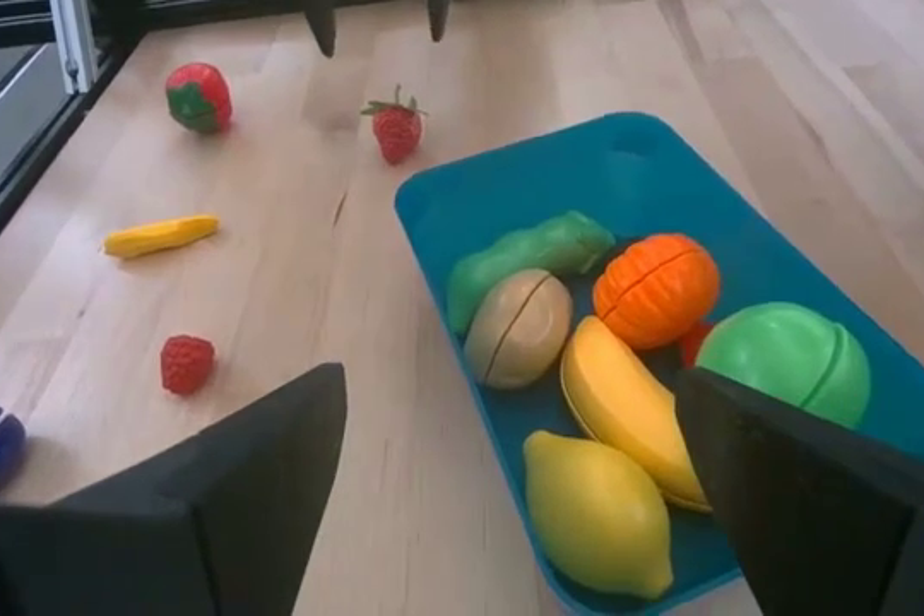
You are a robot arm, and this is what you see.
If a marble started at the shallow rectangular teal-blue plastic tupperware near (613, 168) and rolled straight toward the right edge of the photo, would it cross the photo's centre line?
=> no
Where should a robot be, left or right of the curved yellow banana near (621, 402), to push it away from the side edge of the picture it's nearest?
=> right
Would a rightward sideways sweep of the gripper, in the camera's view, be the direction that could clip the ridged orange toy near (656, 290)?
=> yes
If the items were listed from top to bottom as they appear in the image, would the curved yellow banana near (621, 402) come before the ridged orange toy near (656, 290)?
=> no
